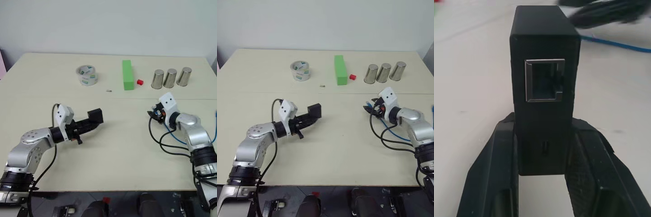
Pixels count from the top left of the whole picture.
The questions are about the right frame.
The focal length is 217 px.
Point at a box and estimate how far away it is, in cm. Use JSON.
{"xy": [545, 80], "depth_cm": 7.1}
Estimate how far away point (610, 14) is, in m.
0.237
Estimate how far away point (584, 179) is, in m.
0.067
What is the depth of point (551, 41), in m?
0.067
